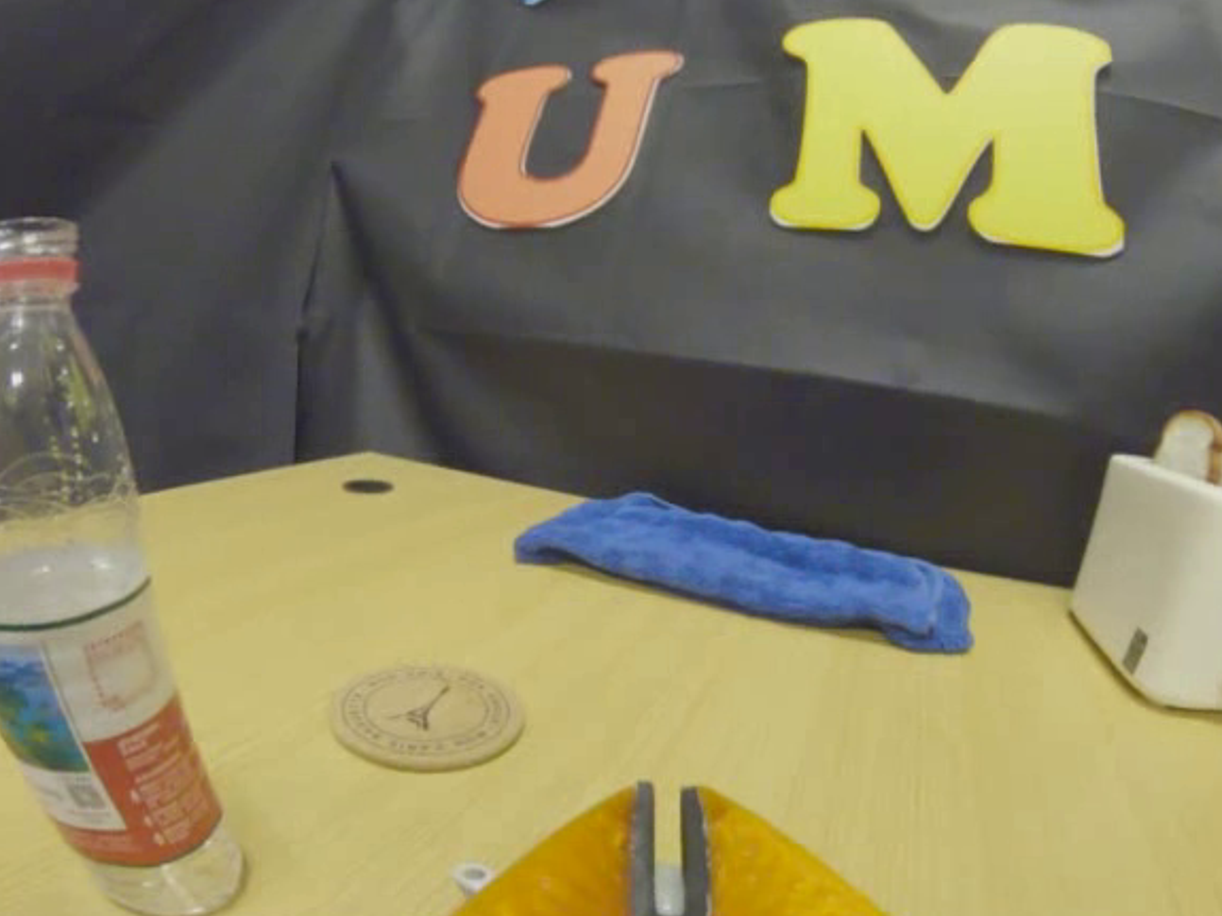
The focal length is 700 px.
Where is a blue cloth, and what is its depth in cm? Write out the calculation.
Pixel: (778, 574)
Edges: (550, 519), (967, 614)
Span in pixels = √((967 - 550)² + (614 - 519)²) = 428 px
Actual span ≈ 32.9 cm
Distance = focal length · actual span / span in pixels = 700 · 32.9 / 428 = 53.8 cm
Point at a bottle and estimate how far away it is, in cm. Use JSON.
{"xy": [60, 451], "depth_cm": 10.9}
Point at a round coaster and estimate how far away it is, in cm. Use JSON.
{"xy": [419, 717], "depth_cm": 27.8}
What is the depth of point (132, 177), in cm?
73.7
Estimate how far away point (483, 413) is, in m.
0.853
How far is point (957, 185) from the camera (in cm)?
51.9
